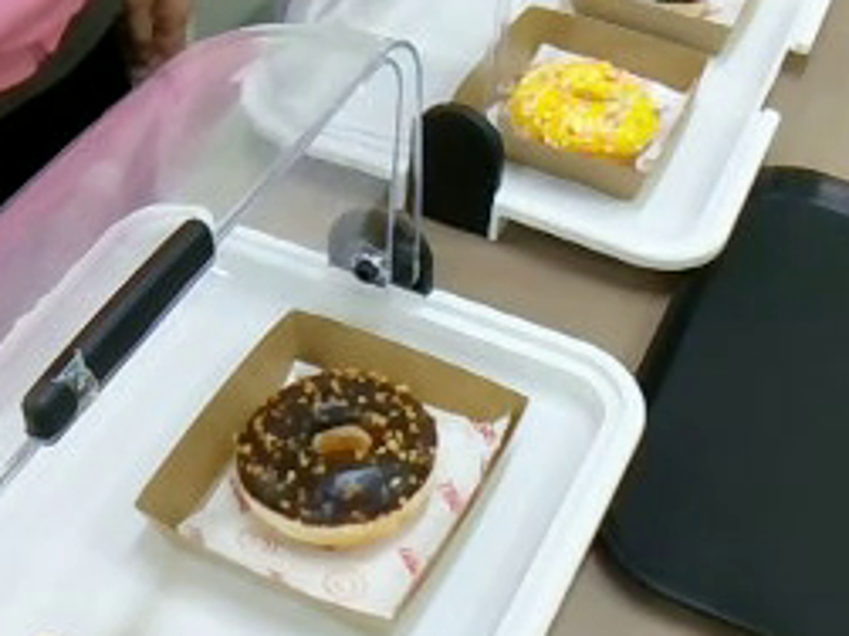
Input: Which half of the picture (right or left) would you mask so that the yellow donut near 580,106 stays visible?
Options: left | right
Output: left
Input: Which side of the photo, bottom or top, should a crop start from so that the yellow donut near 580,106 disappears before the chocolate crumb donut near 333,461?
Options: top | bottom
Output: top
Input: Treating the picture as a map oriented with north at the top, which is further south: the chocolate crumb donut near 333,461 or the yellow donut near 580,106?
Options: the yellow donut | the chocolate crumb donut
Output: the chocolate crumb donut
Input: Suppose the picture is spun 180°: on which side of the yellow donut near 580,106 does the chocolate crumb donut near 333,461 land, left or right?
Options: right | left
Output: right
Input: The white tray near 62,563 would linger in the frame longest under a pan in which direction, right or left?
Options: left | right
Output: left
